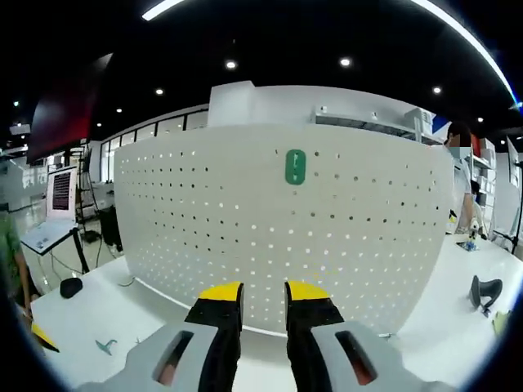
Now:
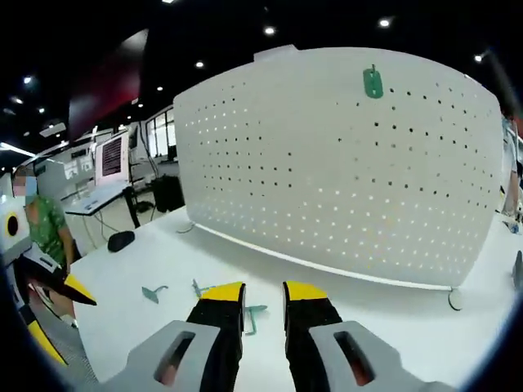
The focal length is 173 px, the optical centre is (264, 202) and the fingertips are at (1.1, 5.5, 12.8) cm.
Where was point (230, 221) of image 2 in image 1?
[170, 277]
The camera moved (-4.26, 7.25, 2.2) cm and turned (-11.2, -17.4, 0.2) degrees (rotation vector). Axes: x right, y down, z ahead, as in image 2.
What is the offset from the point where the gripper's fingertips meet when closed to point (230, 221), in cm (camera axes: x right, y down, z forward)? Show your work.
Match in image 1: (170, 277)
Lens distortion: too large to triangulate
Depth by eye ≈ 38.0 cm
Right of the camera ≈ -7.4 cm
Down from the camera ≈ 4.4 cm
Offset = (right, down, depth) − fingertips = (-7.4, 4.4, 38.0) − (1.1, 5.5, 12.8) = (-8.5, -1.1, 25.2) cm
Is that point where the fingertips would close? no
